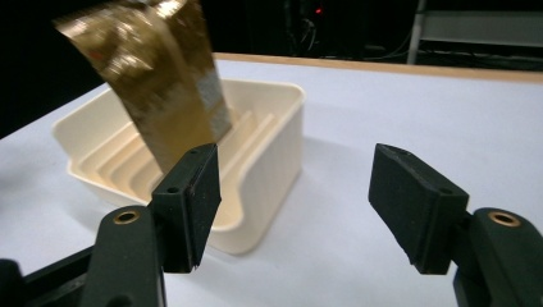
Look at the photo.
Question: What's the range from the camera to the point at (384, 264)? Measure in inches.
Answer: 8.3 in

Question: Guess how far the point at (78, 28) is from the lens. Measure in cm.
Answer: 15.7 cm

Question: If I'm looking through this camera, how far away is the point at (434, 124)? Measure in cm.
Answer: 32.3 cm

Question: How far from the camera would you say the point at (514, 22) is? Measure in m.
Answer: 1.286 m

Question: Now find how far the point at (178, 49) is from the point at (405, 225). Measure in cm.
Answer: 18.0 cm

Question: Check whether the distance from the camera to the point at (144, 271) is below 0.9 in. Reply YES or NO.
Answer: NO

